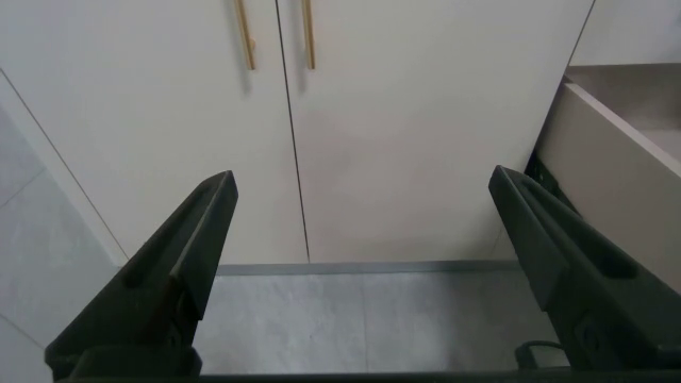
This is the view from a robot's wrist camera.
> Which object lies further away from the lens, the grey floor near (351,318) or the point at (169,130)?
grey floor near (351,318)
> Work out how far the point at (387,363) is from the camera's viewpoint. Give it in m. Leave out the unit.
0.704
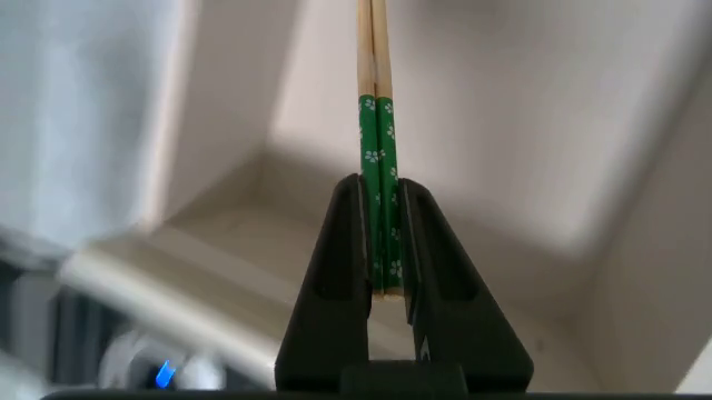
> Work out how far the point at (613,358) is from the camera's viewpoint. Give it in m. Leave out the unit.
0.244
